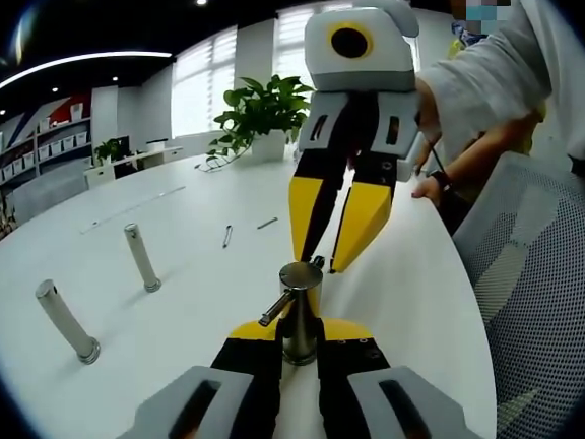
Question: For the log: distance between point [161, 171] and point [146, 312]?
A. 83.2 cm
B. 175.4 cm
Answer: A. 83.2 cm

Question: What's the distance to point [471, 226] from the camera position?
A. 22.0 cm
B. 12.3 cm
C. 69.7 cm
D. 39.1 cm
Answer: A. 22.0 cm

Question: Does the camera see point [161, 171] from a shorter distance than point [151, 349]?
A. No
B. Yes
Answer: A. No

